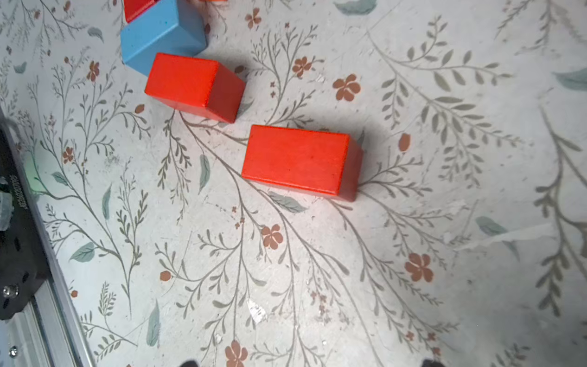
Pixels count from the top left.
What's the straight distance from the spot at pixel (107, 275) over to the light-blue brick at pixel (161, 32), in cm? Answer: 18 centimetres
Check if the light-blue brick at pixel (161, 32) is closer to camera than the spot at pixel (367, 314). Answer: no
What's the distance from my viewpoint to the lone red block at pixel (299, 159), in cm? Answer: 16 centimetres
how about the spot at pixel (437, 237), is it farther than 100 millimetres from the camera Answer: yes
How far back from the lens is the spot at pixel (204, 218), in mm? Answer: 221 millimetres
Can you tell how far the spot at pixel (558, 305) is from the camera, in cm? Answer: 12 centimetres
